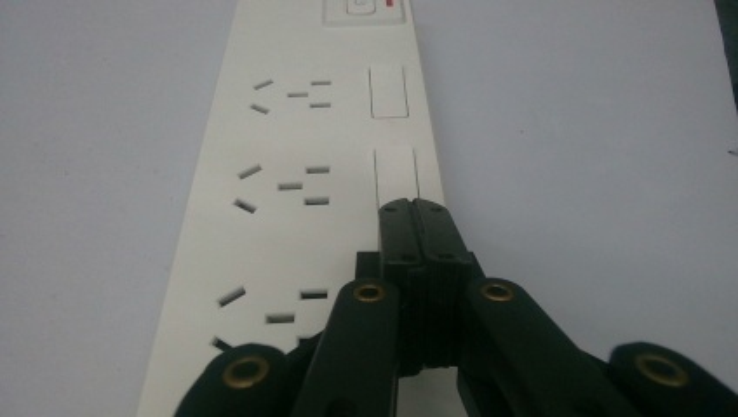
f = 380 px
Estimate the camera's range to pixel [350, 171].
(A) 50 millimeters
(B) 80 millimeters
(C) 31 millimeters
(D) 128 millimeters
(D)
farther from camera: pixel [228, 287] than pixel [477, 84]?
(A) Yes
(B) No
(B)
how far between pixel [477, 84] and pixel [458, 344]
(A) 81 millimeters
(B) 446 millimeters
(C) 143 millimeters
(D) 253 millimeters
(C)
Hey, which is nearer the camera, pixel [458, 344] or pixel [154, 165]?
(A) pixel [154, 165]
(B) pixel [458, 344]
(B)
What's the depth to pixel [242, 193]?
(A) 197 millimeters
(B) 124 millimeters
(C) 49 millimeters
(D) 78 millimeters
(B)
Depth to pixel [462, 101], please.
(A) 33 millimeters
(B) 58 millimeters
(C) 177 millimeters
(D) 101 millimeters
(C)
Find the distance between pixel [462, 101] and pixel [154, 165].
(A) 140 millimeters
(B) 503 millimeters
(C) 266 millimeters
(A)
